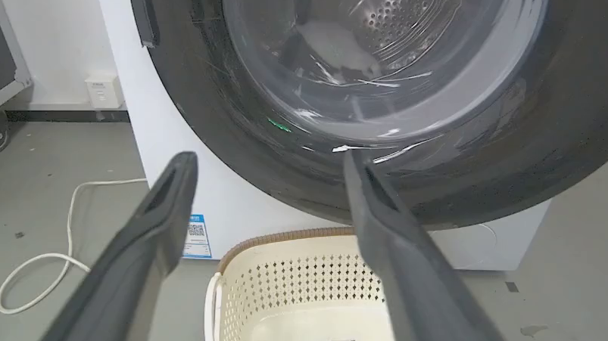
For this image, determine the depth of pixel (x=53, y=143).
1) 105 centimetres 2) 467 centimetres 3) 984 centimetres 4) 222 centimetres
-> 1
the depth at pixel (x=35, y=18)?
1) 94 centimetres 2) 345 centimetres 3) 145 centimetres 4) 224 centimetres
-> 1
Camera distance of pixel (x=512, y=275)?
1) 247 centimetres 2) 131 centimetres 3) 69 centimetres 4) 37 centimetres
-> 3
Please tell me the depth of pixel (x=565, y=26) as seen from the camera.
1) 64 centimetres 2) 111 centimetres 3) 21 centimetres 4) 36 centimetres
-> 4
